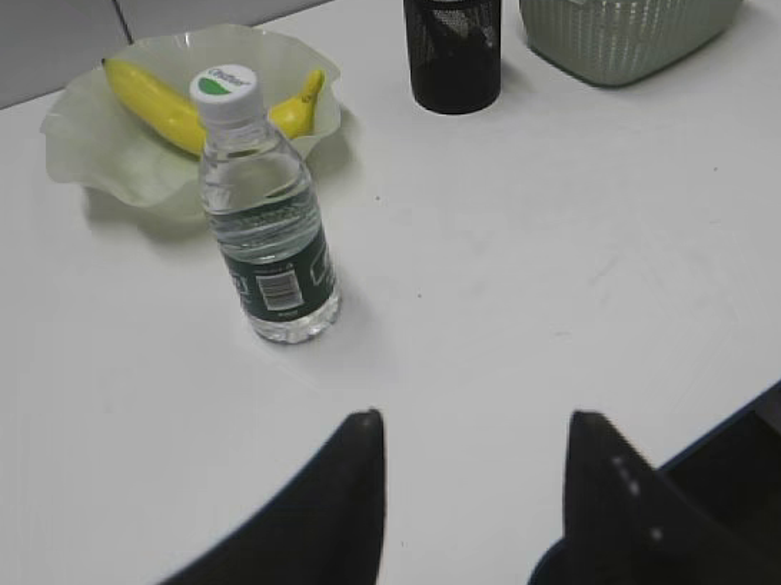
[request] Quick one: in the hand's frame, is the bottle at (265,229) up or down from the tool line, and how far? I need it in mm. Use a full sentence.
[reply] For the arm to point straight at the bottle at (265,229), its up/down shift in the gripper's frame is 34mm down.
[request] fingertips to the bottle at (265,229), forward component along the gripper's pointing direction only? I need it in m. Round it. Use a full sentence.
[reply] The remaining forward travel before the fingers are even with the bottle at (265,229) is 0.25m.
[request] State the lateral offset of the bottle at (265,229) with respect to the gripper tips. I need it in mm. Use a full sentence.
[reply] The side-to-side move that centers the gripper on the bottle at (265,229) is 104mm to the left.
